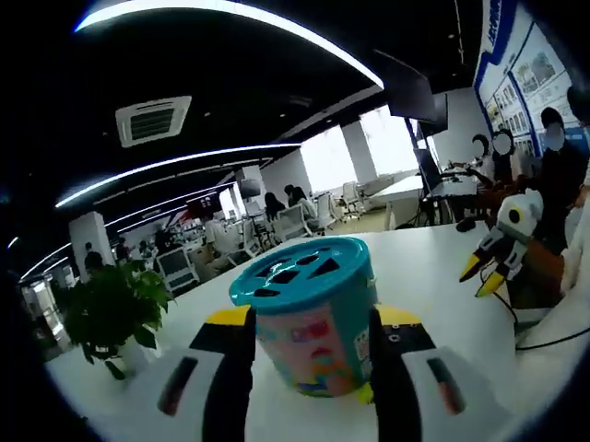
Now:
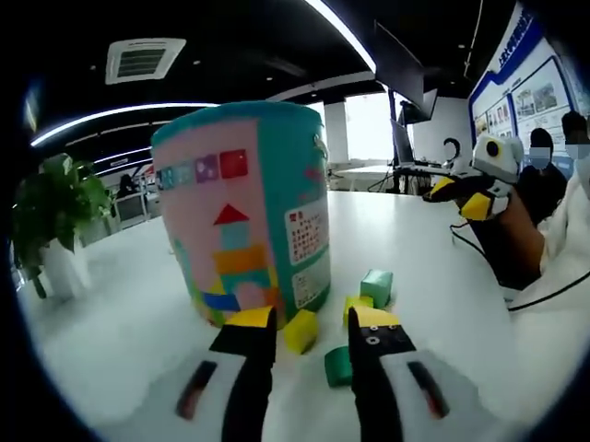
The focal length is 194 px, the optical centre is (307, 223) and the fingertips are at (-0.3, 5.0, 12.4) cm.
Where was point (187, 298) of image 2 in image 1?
[274, 374]
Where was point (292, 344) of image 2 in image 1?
[363, 400]
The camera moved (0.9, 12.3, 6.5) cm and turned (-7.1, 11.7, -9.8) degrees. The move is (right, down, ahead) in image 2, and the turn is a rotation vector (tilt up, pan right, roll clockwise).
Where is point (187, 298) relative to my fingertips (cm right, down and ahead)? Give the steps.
Match in image 1: (274, 374)
Lens distortion: too large to triangulate
Depth ≈ 21.5 cm
Right of the camera ≈ -16.5 cm
Down from the camera ≈ 10.3 cm
Offset = (right, down, depth) − fingertips = (-16.5, 10.3, 21.5) − (-0.3, 5.0, 12.4) = (-16.2, 5.3, 9.1) cm
Would the fingertips close on that exact spot? no
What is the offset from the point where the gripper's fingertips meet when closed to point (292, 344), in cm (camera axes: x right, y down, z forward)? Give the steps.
Match in image 1: (363, 400)
Lens distortion: too large to triangulate
Depth ≈ 14.1 cm
Right of the camera ≈ -1.3 cm
Down from the camera ≈ 10.2 cm
Offset = (right, down, depth) − fingertips = (-1.3, 10.2, 14.1) − (-0.3, 5.0, 12.4) = (-1.0, 5.2, 1.7) cm
Would the fingertips close on that exact spot? no
